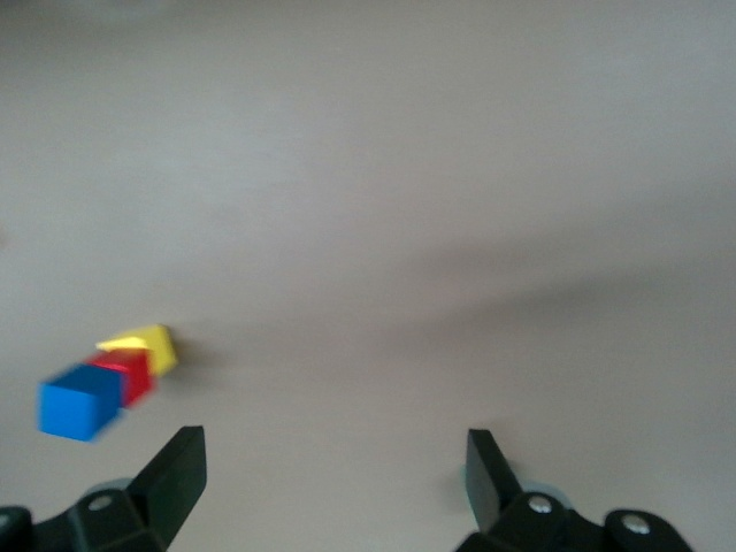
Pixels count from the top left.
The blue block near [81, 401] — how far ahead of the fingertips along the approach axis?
About 22.3 centimetres
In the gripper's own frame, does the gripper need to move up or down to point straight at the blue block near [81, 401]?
Down
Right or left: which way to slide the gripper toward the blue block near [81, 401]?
Left
